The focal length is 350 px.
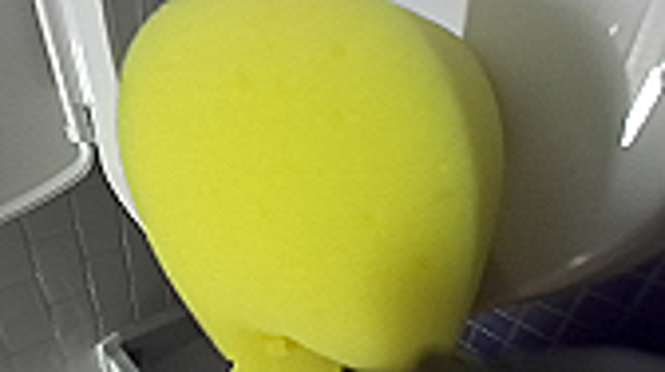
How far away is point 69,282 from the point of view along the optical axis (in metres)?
0.70

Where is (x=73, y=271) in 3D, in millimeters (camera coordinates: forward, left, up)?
(702, 511, -168)

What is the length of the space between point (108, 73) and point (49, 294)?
596 mm

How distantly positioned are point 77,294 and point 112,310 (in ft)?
0.33

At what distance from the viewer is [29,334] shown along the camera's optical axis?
2.233 ft

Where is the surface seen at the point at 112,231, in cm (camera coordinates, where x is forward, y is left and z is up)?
(73.7, 45.0, -9.1)

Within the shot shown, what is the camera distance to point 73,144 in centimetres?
36.6

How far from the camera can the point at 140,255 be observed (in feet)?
2.65

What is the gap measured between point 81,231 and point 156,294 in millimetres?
271

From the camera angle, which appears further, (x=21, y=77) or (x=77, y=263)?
(x=77, y=263)

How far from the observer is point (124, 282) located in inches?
31.51

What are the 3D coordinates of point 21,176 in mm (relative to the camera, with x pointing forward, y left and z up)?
(348, 306, 13)

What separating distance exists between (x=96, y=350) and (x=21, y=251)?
12.65 inches

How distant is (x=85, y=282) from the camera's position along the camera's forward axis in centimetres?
73.0

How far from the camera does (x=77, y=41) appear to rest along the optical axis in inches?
12.92

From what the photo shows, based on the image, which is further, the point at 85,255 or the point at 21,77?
the point at 85,255

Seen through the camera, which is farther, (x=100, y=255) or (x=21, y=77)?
(x=100, y=255)

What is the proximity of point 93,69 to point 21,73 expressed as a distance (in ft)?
0.22

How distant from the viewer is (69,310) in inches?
28.52

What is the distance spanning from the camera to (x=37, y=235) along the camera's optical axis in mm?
632

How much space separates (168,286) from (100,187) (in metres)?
0.33
